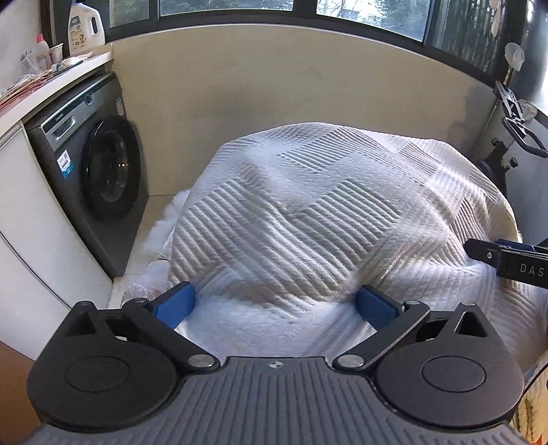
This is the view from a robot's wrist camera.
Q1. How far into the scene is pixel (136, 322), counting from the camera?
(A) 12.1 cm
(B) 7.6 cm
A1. (B)

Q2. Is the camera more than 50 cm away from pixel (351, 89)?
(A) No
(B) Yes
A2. (B)

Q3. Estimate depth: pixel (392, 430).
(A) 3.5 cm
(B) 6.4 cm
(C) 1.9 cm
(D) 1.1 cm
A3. (A)

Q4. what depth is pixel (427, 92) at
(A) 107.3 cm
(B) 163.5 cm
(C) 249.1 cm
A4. (A)

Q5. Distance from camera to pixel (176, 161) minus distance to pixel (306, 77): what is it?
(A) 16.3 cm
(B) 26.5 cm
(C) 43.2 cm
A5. (B)

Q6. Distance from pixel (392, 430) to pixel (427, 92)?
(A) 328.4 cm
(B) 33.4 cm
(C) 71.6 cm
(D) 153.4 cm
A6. (D)

